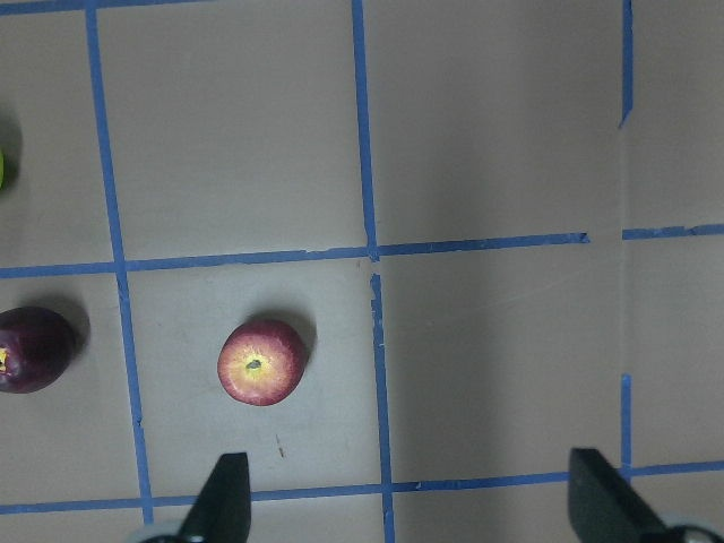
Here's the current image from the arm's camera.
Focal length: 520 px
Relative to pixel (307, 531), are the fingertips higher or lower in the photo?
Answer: Higher.
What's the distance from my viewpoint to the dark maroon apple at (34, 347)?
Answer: About 0.450 m.
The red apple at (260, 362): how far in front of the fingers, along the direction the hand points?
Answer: About 0.284 m.
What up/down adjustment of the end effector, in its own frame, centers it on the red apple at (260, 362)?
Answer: 0.051 m down.
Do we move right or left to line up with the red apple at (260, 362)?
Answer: Left.
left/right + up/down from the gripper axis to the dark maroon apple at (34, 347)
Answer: 0.299 m to the left, then 0.039 m down.
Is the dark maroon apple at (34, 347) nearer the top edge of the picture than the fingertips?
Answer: Yes.
